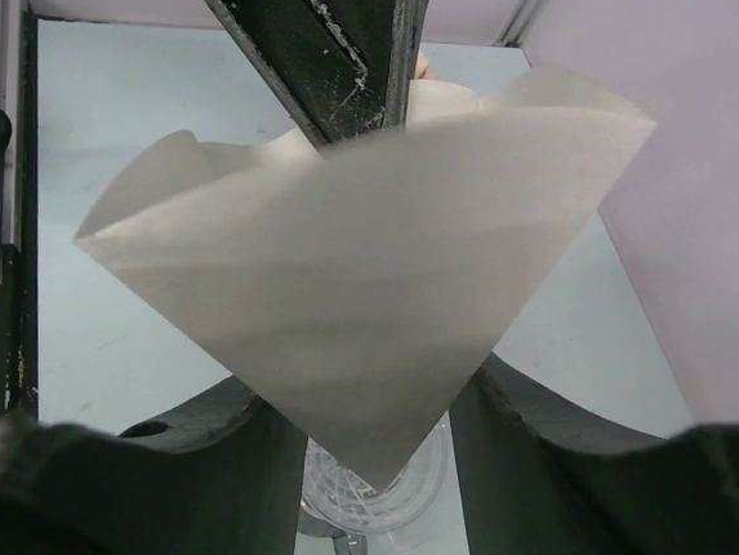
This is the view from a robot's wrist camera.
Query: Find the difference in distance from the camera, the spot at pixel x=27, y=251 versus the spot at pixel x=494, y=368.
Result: 39.7 centimetres
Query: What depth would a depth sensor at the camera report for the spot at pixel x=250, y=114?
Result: 64.1 centimetres
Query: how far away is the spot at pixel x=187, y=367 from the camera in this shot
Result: 49.2 centimetres
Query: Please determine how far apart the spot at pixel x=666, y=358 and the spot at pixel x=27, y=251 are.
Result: 75.2 centimetres
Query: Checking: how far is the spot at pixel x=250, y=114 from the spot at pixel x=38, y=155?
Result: 23.9 centimetres
